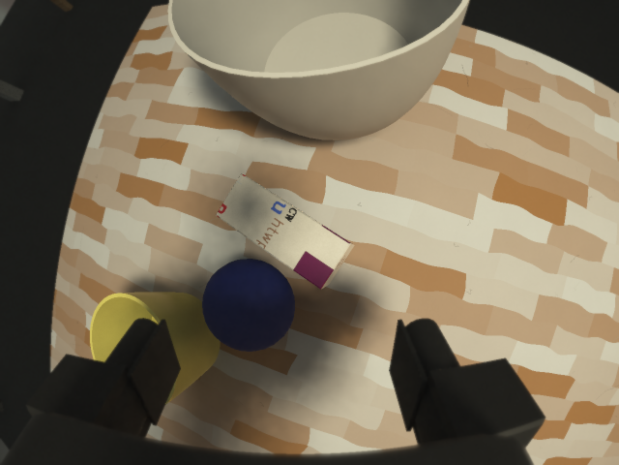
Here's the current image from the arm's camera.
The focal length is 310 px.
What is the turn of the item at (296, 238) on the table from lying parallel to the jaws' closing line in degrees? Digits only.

34

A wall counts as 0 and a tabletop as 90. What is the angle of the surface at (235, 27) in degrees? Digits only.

10

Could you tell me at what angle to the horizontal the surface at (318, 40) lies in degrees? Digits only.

0

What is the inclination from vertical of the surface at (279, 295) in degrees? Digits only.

27

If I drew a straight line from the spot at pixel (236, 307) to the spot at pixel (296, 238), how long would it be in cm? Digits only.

5.1

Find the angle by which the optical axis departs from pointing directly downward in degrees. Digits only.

12

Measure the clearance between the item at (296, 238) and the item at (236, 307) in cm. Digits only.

0.6

